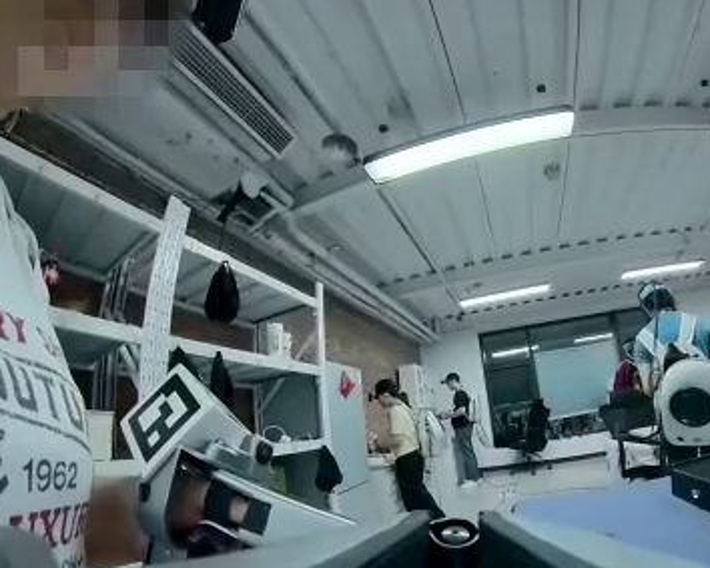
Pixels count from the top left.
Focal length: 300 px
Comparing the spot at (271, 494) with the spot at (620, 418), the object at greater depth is the spot at (620, 418).
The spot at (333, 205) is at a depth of 2.73 m.
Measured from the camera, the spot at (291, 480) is 1.59 m away.
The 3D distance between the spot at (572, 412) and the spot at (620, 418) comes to 1.60 m.
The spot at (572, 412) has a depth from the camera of 3.13 m.
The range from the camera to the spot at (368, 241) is 3.24 m.
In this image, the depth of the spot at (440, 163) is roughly 1.75 m.
